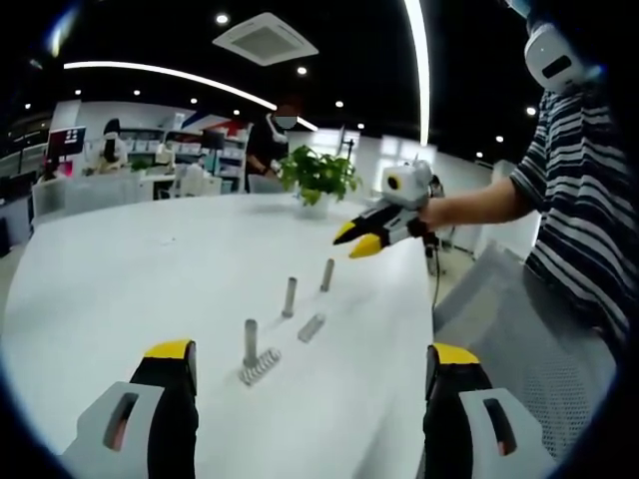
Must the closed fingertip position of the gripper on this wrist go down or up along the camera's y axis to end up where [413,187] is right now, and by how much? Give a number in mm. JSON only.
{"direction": "up", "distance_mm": 151}

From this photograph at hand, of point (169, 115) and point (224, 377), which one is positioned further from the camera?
point (169, 115)

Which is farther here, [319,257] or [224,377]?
[319,257]

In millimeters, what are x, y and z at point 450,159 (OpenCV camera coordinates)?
(3039, -1991, 3748)

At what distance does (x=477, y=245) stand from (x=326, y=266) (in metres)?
4.843

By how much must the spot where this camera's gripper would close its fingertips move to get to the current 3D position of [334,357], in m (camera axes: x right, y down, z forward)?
(0.019, 0.070, 0.107)

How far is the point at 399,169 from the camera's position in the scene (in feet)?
0.983

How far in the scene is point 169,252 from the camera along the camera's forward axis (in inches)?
15.02

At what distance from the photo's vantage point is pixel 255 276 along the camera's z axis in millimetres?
373

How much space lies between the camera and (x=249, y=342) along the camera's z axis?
177mm

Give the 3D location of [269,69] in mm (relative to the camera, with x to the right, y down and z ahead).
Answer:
(-851, -3253, 2764)

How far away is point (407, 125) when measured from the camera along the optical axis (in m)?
3.702

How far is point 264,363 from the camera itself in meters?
0.193

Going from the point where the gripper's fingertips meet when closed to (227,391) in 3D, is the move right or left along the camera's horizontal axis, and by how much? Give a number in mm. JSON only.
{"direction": "left", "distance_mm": 86}

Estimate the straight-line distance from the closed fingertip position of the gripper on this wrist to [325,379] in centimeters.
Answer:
10.9

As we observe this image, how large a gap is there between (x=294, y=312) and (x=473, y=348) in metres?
0.291

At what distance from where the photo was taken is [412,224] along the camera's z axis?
0.311 meters

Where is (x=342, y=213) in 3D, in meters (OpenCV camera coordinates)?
(0.166, -0.211, 1.276)

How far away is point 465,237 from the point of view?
12.807 feet

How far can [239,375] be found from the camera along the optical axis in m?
0.173

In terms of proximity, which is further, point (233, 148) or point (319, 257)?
point (233, 148)

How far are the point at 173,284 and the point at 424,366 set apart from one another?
390 mm

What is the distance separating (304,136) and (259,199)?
442.4cm

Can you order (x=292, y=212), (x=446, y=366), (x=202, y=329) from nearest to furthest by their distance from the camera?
(x=446, y=366) < (x=202, y=329) < (x=292, y=212)

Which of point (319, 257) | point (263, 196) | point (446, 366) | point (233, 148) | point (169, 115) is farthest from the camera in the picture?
point (233, 148)

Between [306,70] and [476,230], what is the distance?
15.609ft

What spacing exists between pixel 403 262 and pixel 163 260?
2.031ft
